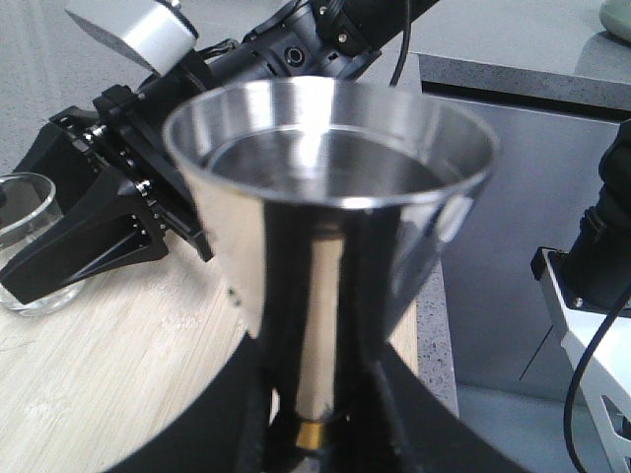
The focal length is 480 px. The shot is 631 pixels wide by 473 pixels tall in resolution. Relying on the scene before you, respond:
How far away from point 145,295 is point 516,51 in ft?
2.241

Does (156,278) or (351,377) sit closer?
(351,377)

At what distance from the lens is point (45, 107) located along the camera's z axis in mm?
473

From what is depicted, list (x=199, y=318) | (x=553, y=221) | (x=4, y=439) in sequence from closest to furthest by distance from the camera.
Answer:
(x=4, y=439)
(x=199, y=318)
(x=553, y=221)

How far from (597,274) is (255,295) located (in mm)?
467

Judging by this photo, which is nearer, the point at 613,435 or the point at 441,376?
the point at 441,376

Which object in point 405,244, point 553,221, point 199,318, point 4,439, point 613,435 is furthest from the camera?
point 553,221

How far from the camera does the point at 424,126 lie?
98 mm

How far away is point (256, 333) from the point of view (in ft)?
0.262

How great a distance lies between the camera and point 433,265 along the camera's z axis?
0.072 m

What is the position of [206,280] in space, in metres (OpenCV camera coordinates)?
(-0.066, 0.038, 0.294)

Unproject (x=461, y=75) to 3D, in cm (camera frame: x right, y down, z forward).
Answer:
(21.2, -20.6, 71.1)

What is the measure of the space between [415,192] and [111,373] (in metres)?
0.202

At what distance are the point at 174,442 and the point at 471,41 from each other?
811 millimetres

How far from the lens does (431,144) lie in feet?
0.318

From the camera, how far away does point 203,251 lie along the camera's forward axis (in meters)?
0.238

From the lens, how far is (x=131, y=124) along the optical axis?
246 millimetres

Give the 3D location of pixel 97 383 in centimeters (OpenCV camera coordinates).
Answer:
(-10.5, 8.0, 23.4)

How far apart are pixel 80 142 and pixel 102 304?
90 millimetres

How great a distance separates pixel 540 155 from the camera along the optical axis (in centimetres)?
75.5

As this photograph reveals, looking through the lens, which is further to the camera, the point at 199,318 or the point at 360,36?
the point at 360,36

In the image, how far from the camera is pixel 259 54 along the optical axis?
0.290 meters

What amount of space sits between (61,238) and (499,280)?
85.0cm
